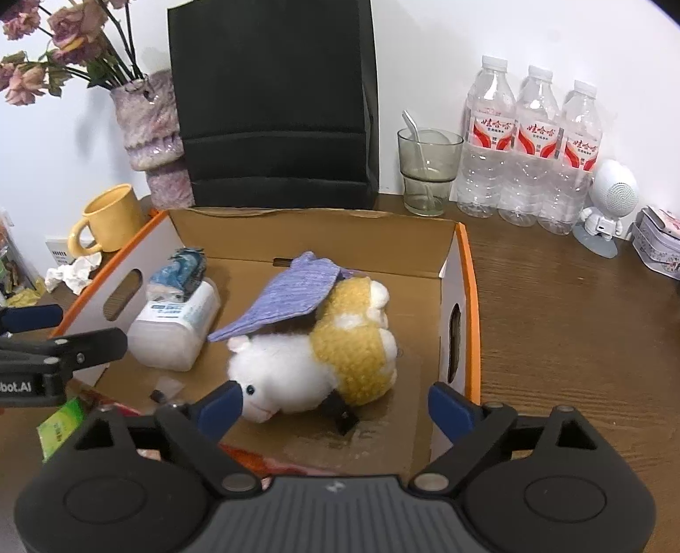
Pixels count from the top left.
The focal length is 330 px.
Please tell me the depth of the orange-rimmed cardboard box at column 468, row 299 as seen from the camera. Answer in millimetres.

approx. 217 millimetres

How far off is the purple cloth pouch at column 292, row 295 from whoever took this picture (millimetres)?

approx. 225 millimetres

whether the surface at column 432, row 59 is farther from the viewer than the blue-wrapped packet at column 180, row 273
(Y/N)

Y

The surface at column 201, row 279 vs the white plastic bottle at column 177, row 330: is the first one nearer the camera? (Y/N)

N

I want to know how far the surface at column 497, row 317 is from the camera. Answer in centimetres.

approx. 29.7 centimetres

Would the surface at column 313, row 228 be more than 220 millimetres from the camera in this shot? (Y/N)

Y

